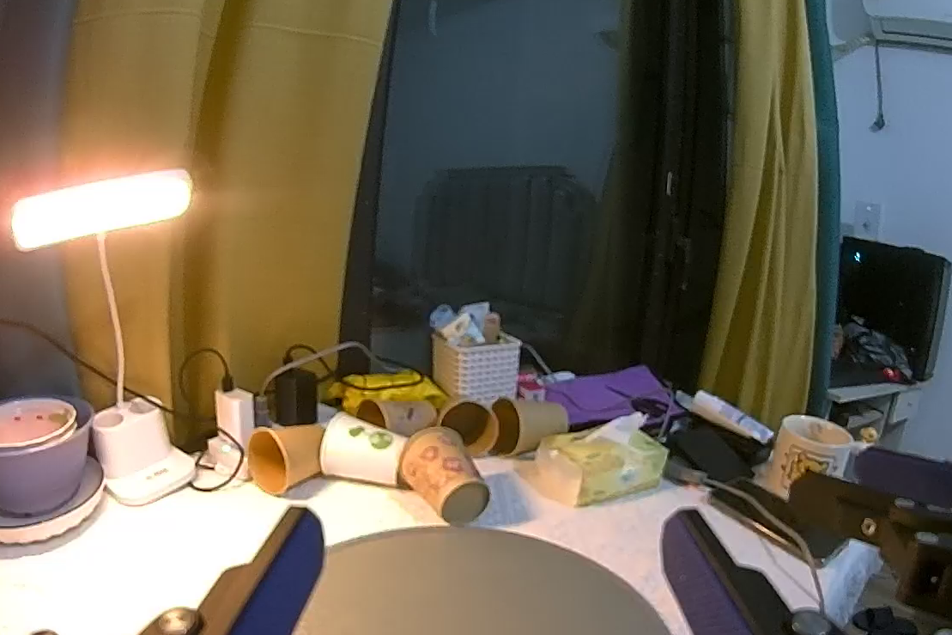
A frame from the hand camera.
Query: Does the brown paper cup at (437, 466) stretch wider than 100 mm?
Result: no
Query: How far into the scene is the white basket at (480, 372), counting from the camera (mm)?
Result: 696 mm
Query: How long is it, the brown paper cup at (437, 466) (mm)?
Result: 101 mm
